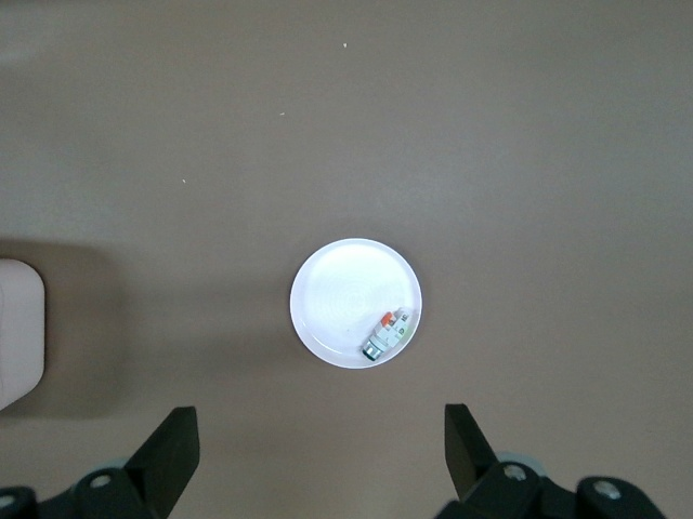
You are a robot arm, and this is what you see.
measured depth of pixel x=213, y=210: 59.4 cm
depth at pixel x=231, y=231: 59.6 cm
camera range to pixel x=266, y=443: 61.8 cm
